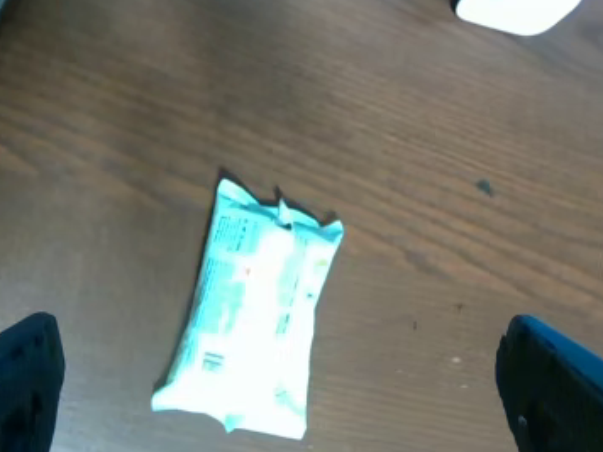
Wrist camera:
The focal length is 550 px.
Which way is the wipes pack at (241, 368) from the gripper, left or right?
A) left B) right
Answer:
A)
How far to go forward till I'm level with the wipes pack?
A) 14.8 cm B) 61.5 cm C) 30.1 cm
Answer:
A)
